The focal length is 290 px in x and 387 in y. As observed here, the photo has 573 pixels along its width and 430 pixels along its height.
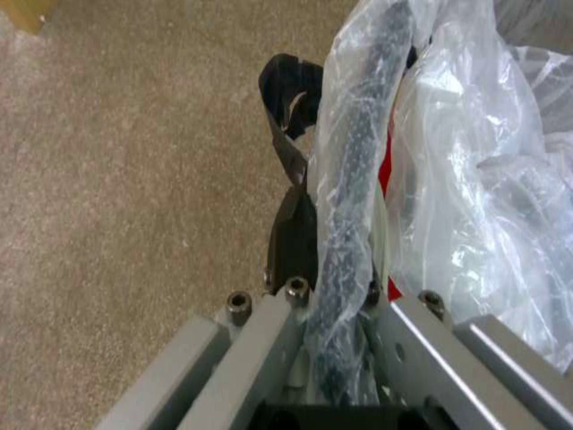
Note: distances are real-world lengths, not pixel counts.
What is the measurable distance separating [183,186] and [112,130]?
106 millimetres

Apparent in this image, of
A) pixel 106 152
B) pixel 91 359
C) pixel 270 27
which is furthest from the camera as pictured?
pixel 270 27

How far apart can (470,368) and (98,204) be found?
1.261 feet

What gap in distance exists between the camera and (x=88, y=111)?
36.5 cm

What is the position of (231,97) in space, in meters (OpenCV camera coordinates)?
(-0.073, -0.121, 0.399)

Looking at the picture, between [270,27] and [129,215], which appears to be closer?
[129,215]

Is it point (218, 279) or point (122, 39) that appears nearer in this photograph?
point (218, 279)

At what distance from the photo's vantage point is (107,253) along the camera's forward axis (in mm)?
333

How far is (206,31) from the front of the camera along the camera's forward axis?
415 millimetres

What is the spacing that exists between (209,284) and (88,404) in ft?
0.490

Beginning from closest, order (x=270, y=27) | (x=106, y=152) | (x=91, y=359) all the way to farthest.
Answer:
(x=91, y=359) < (x=106, y=152) < (x=270, y=27)

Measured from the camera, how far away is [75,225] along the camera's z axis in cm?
33.4

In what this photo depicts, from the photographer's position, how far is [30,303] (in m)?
0.309

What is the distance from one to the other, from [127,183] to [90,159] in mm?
50

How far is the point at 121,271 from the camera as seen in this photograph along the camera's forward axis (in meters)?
0.331

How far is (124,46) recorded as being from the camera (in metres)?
0.392

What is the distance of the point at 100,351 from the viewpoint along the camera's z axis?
31.0 centimetres

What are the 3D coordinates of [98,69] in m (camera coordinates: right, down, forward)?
(-0.244, -0.143, 0.379)

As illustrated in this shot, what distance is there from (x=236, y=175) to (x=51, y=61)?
261mm

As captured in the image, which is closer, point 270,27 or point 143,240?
point 143,240

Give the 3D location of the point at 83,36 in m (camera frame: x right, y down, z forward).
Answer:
(-0.268, -0.179, 0.386)

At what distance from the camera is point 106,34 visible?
1.284 ft

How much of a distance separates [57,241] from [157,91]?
7.13 inches
